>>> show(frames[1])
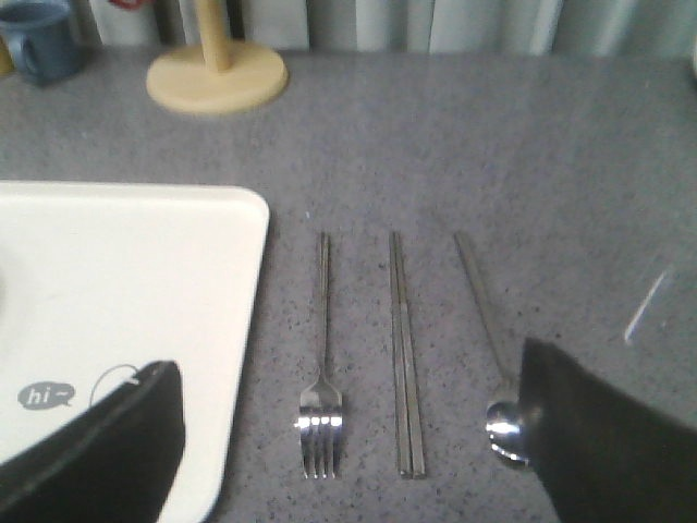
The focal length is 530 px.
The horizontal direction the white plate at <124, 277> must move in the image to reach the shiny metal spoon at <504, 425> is right.
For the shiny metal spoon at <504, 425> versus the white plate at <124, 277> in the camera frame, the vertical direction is down.
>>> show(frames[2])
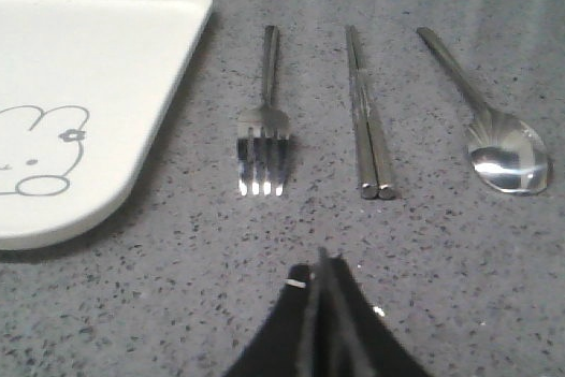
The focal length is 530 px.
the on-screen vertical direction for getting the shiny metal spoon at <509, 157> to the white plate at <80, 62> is up
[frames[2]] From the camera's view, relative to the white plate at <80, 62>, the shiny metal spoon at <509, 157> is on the right.
